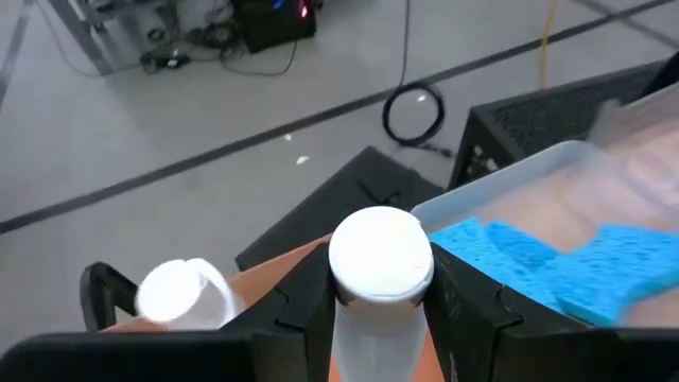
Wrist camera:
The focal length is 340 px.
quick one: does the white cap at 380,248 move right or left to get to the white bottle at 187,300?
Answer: left
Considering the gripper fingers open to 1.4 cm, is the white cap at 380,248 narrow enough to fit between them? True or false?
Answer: False
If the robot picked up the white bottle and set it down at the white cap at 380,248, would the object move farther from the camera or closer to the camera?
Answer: closer
